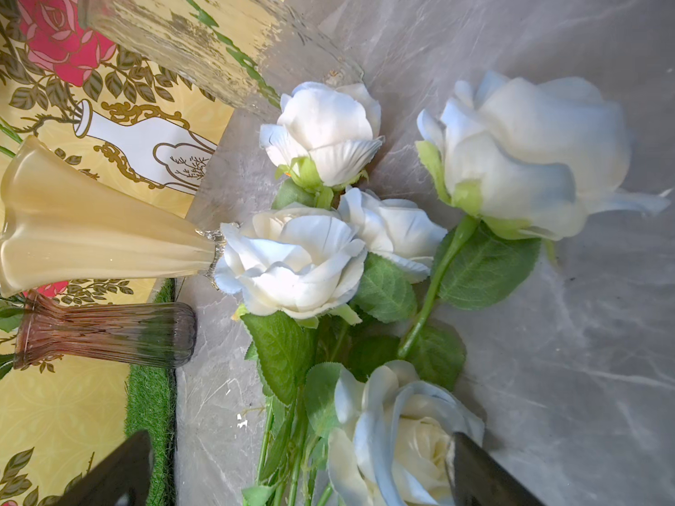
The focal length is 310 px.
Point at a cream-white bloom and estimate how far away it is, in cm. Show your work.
Pixel: (533, 144)
Edges: (505, 77), (573, 235)
Apparent span = √((573 - 505)² + (235 - 77)²) = 172 px
Real span ≈ 6.1 cm
Distance = focal length × real span / apparent span = 310 × 6.1 / 172 = 11.0 cm
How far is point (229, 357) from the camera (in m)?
0.385
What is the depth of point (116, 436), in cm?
74.9
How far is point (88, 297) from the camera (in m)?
0.804
